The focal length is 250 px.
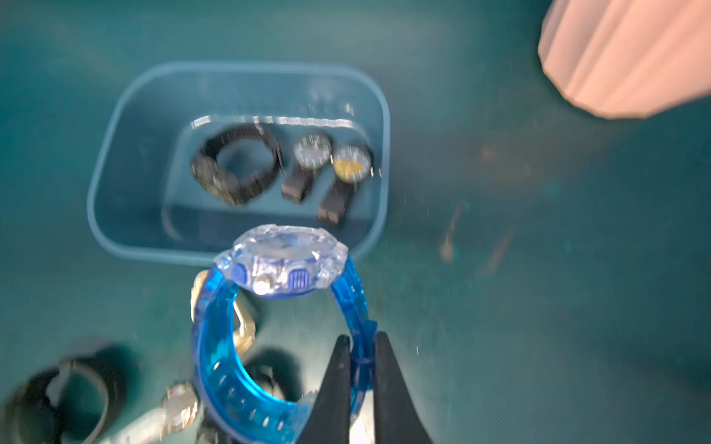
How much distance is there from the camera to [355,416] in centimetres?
8.0

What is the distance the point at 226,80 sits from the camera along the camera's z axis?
24.1 centimetres

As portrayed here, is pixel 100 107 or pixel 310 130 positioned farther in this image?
pixel 100 107

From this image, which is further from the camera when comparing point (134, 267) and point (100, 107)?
point (100, 107)

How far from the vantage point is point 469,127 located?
275 mm

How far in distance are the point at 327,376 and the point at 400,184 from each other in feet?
0.697

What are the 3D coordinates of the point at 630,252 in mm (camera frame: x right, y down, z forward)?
(267, 34, 239)

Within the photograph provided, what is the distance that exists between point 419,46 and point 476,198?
18.7cm

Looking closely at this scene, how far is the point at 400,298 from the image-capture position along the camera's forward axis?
0.239 m

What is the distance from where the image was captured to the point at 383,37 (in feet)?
1.011

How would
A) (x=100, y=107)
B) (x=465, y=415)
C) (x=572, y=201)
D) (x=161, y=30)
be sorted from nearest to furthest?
(x=465, y=415)
(x=572, y=201)
(x=100, y=107)
(x=161, y=30)

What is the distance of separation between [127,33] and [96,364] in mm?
373

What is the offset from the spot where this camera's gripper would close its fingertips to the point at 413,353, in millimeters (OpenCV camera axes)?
(54, 68, 132)

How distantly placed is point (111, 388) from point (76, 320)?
8.1 cm

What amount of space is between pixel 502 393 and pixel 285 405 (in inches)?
8.34

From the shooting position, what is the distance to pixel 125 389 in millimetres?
232

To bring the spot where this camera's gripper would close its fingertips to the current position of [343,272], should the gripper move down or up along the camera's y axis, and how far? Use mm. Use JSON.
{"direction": "up", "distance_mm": 33}

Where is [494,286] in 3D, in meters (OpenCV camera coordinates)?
(0.134, 0.065, 0.237)

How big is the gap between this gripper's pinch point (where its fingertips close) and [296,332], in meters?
0.160

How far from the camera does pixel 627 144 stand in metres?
0.263

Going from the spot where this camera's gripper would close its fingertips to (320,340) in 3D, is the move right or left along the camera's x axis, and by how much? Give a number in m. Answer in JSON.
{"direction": "left", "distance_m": 0.031}

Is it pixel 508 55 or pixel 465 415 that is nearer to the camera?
pixel 465 415

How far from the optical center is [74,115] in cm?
30.4

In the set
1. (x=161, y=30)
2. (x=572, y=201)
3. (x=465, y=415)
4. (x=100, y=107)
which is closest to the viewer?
(x=465, y=415)

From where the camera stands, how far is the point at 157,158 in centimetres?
25.6

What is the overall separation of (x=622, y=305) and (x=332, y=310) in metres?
0.269

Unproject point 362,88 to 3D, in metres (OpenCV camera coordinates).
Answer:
(0.008, -0.106, 0.224)
